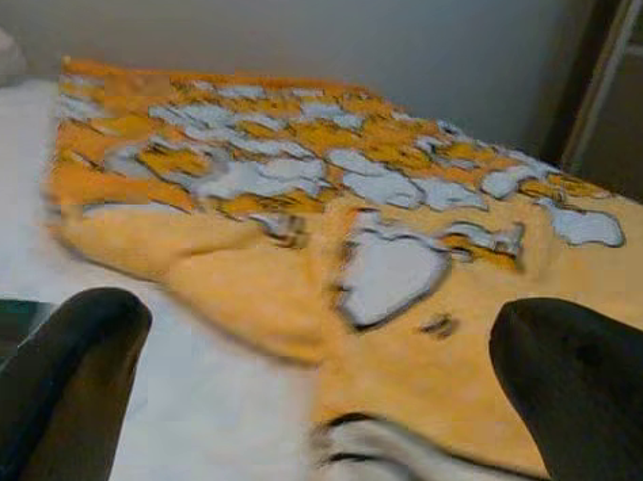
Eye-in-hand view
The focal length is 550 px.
How far is the surface at (281,343) from where the picture was taken, in cm?
Answer: 37.7 centimeters
What's the camera's distance to the surface at (134,264), in cm?
Answer: 44.3 centimeters
Estimate the camera's range to the surface at (503,348). (Unit: cm)
Answer: 10.4 centimeters
How far does the surface at (554,415) sit from the surface at (191,282), in cm?
Answer: 36.0 centimeters
At what distance from the camera does the surface at (299,106) appear, in cm?
Answer: 114.9 centimeters
Which one is deeper in the image, the surface at (235,252) or the surface at (554,415)?
Answer: The surface at (235,252)
Say the depth of the surface at (191,282). (Unit: cm)
Answer: 42.1 centimeters
